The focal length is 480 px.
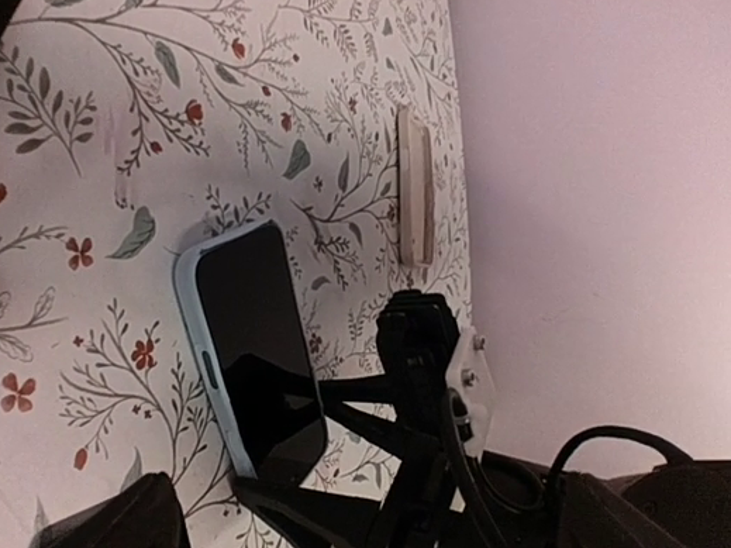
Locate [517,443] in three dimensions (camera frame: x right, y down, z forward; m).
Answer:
(0.255, 0.285, 0.749)

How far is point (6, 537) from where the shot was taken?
4.44 inches

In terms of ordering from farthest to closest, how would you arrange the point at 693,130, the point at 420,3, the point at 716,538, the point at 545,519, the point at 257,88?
1. the point at 693,130
2. the point at 420,3
3. the point at 257,88
4. the point at 545,519
5. the point at 716,538

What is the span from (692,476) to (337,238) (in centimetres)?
25.8

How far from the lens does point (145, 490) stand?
3.27 inches

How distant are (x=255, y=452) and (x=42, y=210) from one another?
0.15 meters

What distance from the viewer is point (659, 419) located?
645 mm

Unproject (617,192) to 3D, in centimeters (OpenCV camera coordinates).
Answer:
(37.2, -11.9, 63.7)

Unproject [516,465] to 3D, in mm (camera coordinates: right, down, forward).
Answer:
(71, 91, 209)

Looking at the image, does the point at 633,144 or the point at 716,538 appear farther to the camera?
the point at 633,144

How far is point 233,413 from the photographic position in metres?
0.21

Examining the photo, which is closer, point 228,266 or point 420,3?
point 228,266

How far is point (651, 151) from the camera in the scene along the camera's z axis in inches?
23.92

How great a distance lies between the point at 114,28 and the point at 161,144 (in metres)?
0.05

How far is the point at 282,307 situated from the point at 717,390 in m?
0.71

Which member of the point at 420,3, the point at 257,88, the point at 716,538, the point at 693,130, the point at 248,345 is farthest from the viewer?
the point at 693,130

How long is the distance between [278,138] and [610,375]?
639 millimetres

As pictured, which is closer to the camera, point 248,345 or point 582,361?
point 248,345

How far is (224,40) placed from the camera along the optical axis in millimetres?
220

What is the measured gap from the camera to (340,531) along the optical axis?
0.593 feet

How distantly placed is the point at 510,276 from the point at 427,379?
1.910ft

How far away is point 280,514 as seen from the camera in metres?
0.21

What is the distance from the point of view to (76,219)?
0.15 meters
